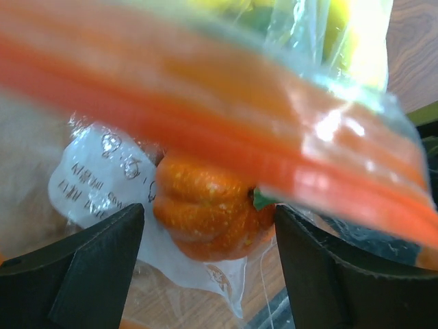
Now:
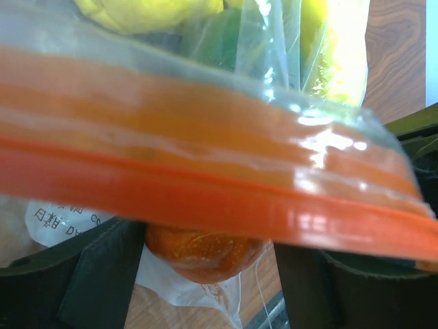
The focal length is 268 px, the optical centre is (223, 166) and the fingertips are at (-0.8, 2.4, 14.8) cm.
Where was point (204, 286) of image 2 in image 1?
[209, 271]
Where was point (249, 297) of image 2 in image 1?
[252, 289]
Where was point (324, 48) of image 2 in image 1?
[343, 50]
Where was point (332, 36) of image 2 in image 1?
[353, 39]
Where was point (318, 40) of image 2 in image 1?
[339, 41]
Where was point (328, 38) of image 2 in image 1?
[349, 40]
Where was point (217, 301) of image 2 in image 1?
[221, 288]
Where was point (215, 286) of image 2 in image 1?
[220, 274]
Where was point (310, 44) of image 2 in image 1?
[332, 43]
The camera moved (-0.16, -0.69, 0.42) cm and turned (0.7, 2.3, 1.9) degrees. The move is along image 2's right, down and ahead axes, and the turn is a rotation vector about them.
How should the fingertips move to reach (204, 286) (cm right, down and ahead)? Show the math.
Same point in image 1: (209, 271)
Lens distortion: small, but the parallax is too slight for a reliable depth
Depth ≈ 19.3 cm
Right of the camera = (x - centre x) * depth / focal length = (204 - 223) * 19.3 / 268 = -1.4 cm
Down from the camera = (y - centre y) * depth / focal length = (286 - 166) * 19.3 / 268 = 8.6 cm
Offset = (right, down, depth) - fingertips = (-1.4, 8.6, 19.3) - (-0.8, 2.4, 14.8) = (-0.6, 6.2, 4.5) cm
If I closed now, would that point be between the fingertips? no
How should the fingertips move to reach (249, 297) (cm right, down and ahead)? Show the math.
Same point in image 1: (252, 289)
Lens distortion: small
Corrected for the turn = (252, 289) rotated by (-0.7, -2.3, -1.9) degrees = (245, 292)
Shift in y = 292 - 297 = -5 px, too small to triangulate
Depth ≈ 22.7 cm
Right of the camera = (x - centre x) * depth / focal length = (249 - 223) * 22.7 / 268 = 2.2 cm
Down from the camera = (y - centre y) * depth / focal length = (297 - 166) * 22.7 / 268 = 11.1 cm
Offset = (right, down, depth) - fingertips = (2.2, 11.1, 22.7) - (-0.8, 2.4, 14.8) = (3.0, 8.7, 7.9) cm
If I closed now, would that point be between the fingertips? no
